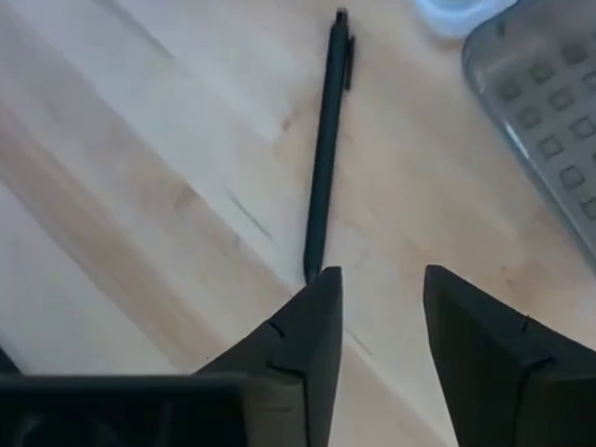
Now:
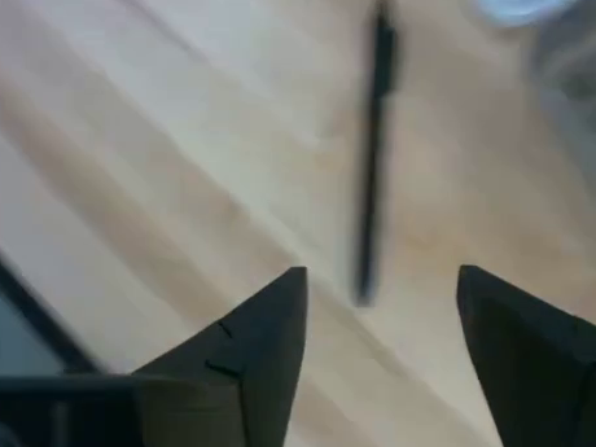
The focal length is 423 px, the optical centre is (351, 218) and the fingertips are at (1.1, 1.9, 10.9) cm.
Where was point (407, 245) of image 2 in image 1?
[355, 231]
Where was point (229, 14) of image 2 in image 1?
[200, 17]
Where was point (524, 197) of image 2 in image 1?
[459, 185]
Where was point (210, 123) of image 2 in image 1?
[172, 114]
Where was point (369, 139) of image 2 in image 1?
[320, 133]
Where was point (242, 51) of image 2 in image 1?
[209, 49]
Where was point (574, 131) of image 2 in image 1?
[501, 128]
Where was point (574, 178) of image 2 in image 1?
[503, 169]
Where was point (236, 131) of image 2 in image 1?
[197, 122]
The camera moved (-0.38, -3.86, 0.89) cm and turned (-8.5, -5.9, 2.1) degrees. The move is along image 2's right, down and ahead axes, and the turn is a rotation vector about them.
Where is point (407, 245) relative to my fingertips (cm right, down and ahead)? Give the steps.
Same point in image 1: (355, 231)
Lens distortion: small
With the camera's turn undone = (355, 231) rotated by (8.5, 5.9, -2.1) degrees = (398, 167)
Disparity in y = 167 - 245 = -78 px
Pixels from centre = 167 - 218 = -51 px
Depth = (focal length * move down - pixels from centre * move ahead) / disparity = (423 * (-3.86) - (-51) * 0.89) / (-78) = (-1632.78 - (-45.39)) / (-78) = -1587.39 / (-78) = 20.4 cm
Right of the camera = (x - centre x) * depth / focal length = (407 - 351) * 20.4 / 423 = 2.7 cm
Down from the camera = (y - centre y) * depth / focal length = (245 - 218) * 20.4 / 423 = 1.3 cm
From the fingertips = (right, down, depth) - fingertips = (2.7, 1.3, 20.4) - (1.1, 1.9, 10.9) = (1.6, -0.6, 9.5) cm
Is that point where the fingertips would close? no
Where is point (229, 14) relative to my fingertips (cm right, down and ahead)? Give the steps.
Same point in image 1: (200, 17)
Lens distortion: small
With the camera's turn undone = (200, 17) rotated by (8.5, 5.9, -2.1) degrees = (228, -52)
Disparity in y = -52 - 14 = -66 px
Pixels from centre = -52 - 218 = -270 px
Depth = (focal length * move down - pixels from centre * move ahead) / disparity = (423 * (-3.86) - (-270) * 0.89) / (-66) = (-1632.78 - (-240.3)) / (-66) = -1392.48 / (-66) = 21.1 cm
Right of the camera = (x - centre x) * depth / focal length = (229 - 351) * 21.1 / 423 = -6.1 cm
Down from the camera = (y - centre y) * depth / focal length = (14 - 218) * 21.1 / 423 = -10.2 cm
From the fingertips = (right, down, depth) - fingertips = (-6.1, -10.2, 21.1) - (1.1, 1.9, 10.9) = (-7.2, -12.1, 10.2) cm
Is that point where the fingertips would close? no
